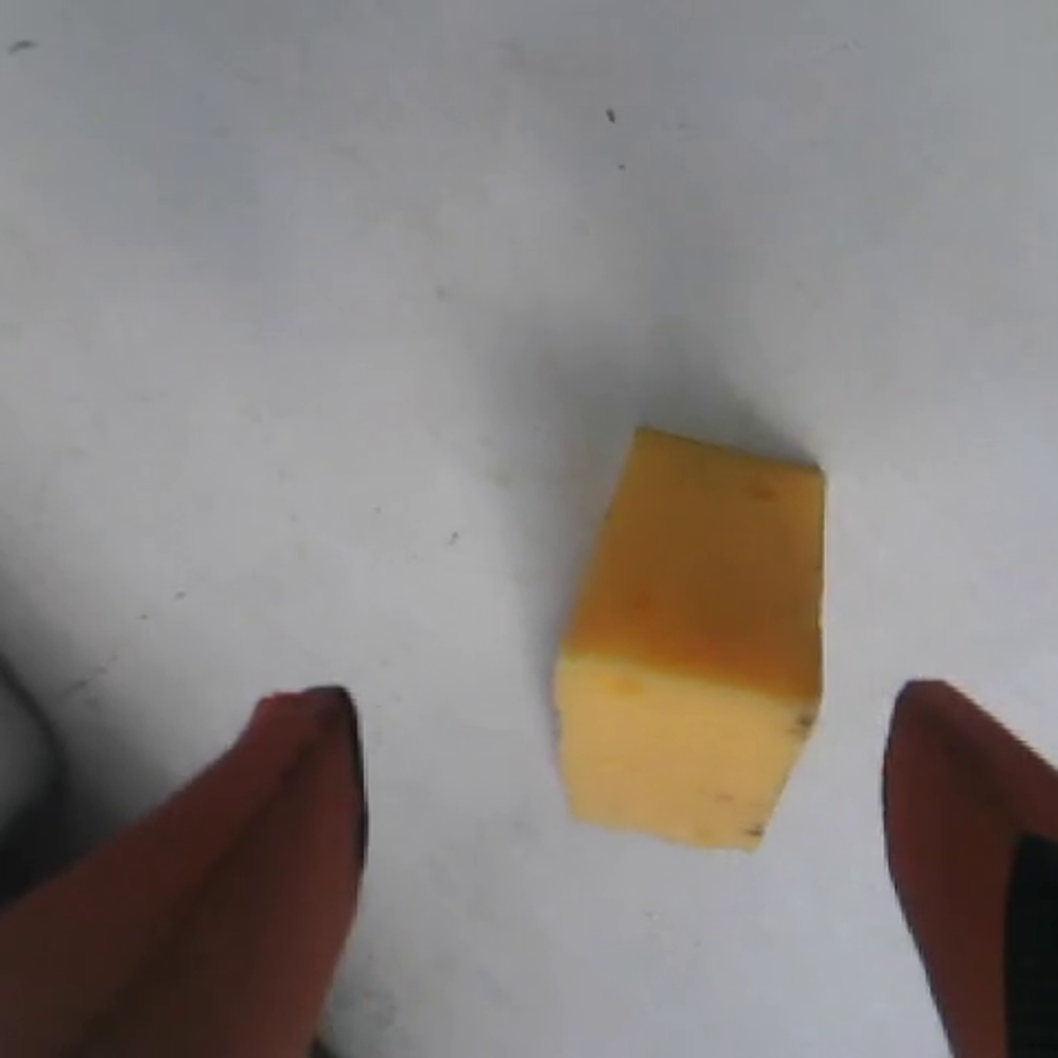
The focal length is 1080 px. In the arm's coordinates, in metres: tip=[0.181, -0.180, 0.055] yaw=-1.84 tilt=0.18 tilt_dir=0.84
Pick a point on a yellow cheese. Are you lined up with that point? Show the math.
Yellow cheese: at (691, 651)
Where the gripper would land: (644, 711)
Gap right in the picture ≈ 0.005 m
Gap up in the picture ≈ 0.008 m
Picture right, in the arm's axes = (cos(yaw), sin(yaw)) = (cos(-1.84), sin(-1.84)) = (-0.266, -0.964)
Picture up, in the arm's axes = (-sin(yaw), cos(yaw)) = (0.964, -0.266)
Move = gap right × picture right + gap up × picture up = 0.005 × (-0.266, -0.964) + 0.008 × (0.964, -0.266) = (0.006, -0.007) m
New position = tip + move = (0.181, -0.180) + (0.006, -0.007) = (0.187, -0.187) m
Length of the move = √(0.006² + (-0.007)²) = 0.009 m
Lined up (within 0.02 m)? 0.009 < 0.02, so yes
